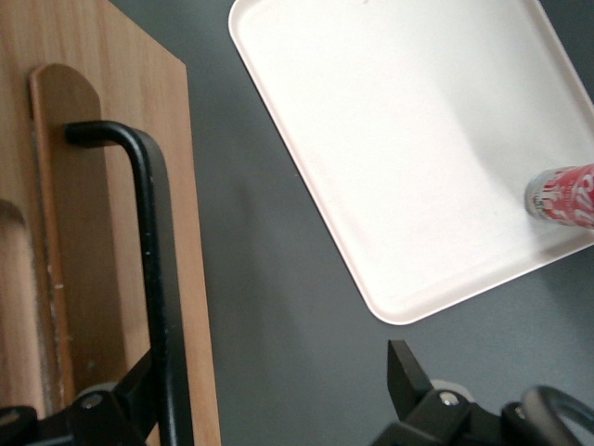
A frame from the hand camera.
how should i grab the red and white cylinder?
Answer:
close the gripper gently around its sides so you don't dent it or send it rolling.
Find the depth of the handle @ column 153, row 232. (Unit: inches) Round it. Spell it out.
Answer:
Five inches
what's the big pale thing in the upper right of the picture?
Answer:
a white tray
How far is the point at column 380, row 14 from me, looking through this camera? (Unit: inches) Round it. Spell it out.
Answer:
Fourteen inches
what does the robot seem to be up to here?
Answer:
it's not certain, but it may be about to open the wooden door or drawer, or pick something up off the tray.
